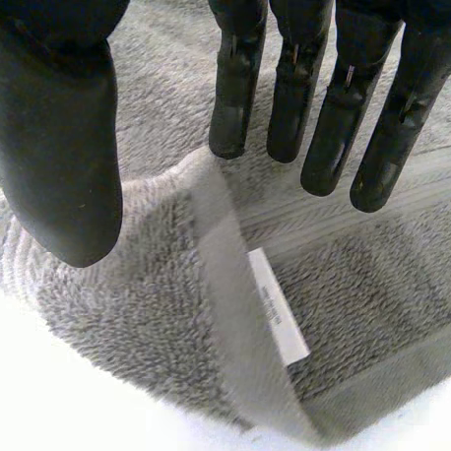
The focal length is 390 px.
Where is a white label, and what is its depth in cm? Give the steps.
Pixel: (279, 306)
Opposite edges: (253, 250), (297, 360)
Apparent size = √((297 − 253)² + (360 − 250)²) = 118 px
Physical size ≈ 4.7 cm
Depth = focal length × physical size / apparent size = 390 × 4.7 / 118 = 15.5 cm
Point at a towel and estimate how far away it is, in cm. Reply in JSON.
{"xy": [418, 256], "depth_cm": 17.7}
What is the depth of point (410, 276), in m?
0.17
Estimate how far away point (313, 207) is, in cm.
18.1
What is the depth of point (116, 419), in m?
0.13
